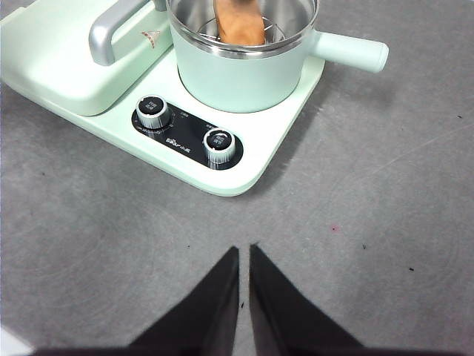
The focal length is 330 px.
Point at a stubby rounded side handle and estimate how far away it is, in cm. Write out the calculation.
Position in the image: (366, 55)
Edge pixels: (313, 45), (387, 59)
Apparent size = sqrt((387 - 313)**2 + (59 - 45)**2) = 75 px
True size ~ 7.8 cm
Depth = focal length * true size / apparent size = 330 * 7.8 / 75 = 34.3 cm
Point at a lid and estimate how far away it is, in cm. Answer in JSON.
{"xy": [48, 64], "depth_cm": 36.4}
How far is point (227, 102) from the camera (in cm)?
37.3
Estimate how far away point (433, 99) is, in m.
0.483
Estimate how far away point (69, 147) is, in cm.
41.8
